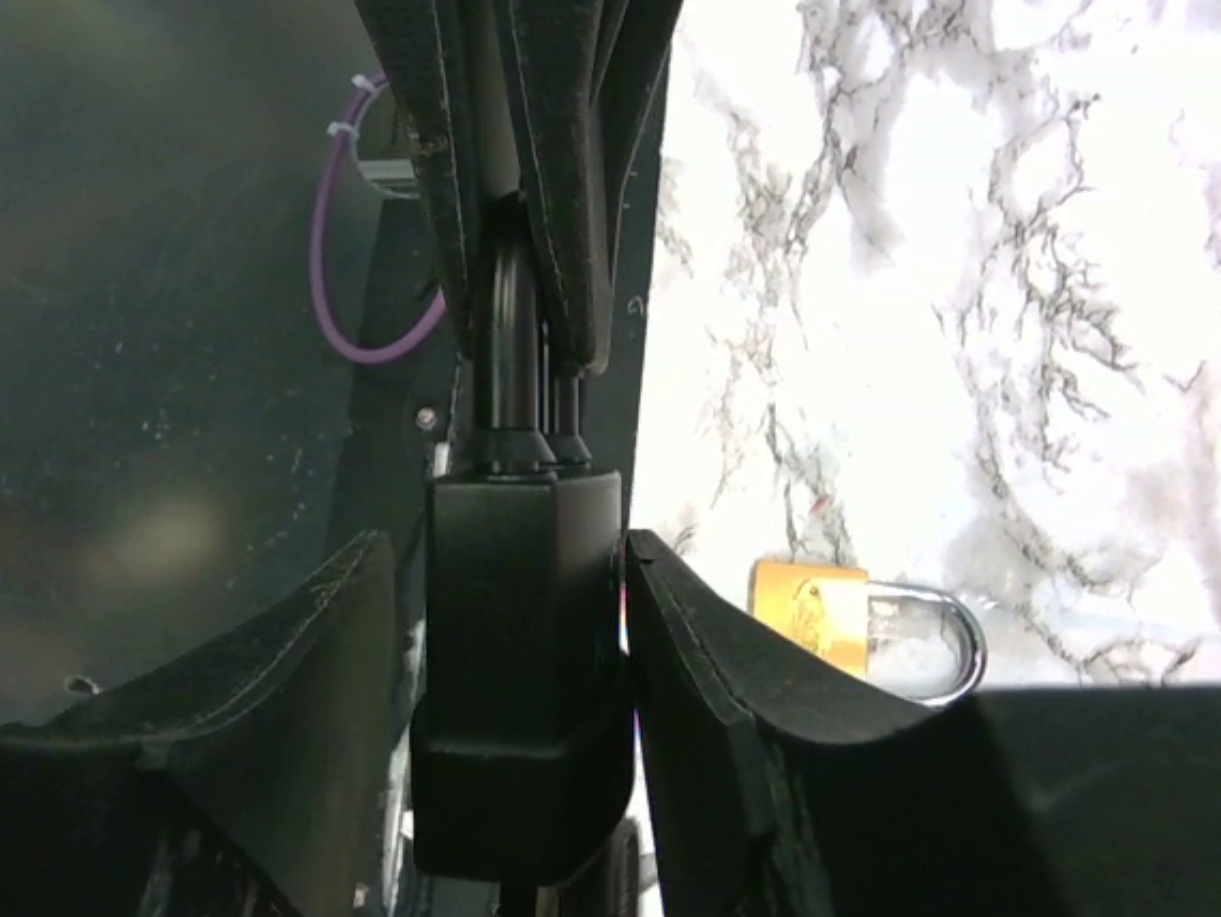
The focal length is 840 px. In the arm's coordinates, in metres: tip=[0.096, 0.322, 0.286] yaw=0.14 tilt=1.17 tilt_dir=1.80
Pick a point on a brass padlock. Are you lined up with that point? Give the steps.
Brass padlock: pixel (823, 607)
Spot straight below the gripper: (506, 550)
Error right in the image ≈ 0.083 m
Error up in the image ≈ 0.010 m, ignoring height (the point only appears below the landing spot because of the viewpoint)
Image right, in the arm's axes = (cos(yaw), sin(yaw)) = (cos(0.14), sin(0.14)) = (0.990, 0.140)
Image up, in the arm's axes = (-sin(yaw), cos(yaw)) = (-0.140, 0.990)
Move = error right × image right + error up × image up = 0.083 × (0.990, 0.140) + 0.010 × (-0.140, 0.990) = (0.081, 0.022) m
Goal = tip + move = (0.096, 0.322) + (0.081, 0.022) = (0.177, 0.344) m
Distance to move = √(0.081² + 0.022²) = 0.084 m
Lined up (within 0.02 m)? 0.084 ≥ 0.02, so no
